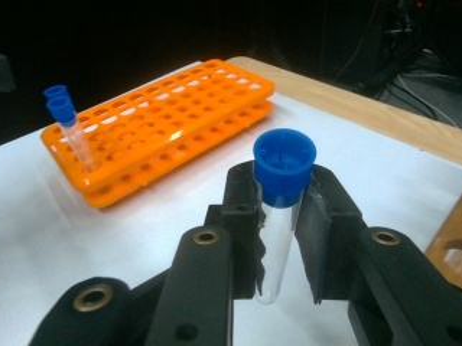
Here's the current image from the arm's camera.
Please state which is smaller in reality, the blue cap @ (x=283, y=147) or the orange rack @ (x=165, y=121).
blue cap

When the orange rack @ (x=165, y=121) is moved to the blue cap @ (x=283, y=147), does it go right or left in the photo?
right

Getting the blue cap @ (x=283, y=147) to the blue-capped test tube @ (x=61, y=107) means moving it which way on screen, right or left?
left

Camera-relative depth: does the blue cap @ (x=283, y=147) move closer or farther to get to the blue-capped test tube?
farther

